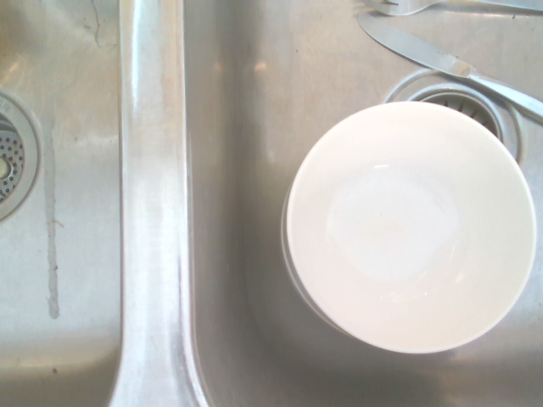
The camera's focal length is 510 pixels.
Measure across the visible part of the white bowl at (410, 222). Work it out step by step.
Physical span ≈ 14.9 cm
Opposite edges: (366, 341), (458, 112)
Span in the image = √((458 − 366)² + (341 − 112)²) = 247 px
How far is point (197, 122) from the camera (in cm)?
23.8
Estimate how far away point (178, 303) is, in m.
0.208
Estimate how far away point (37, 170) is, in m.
0.412
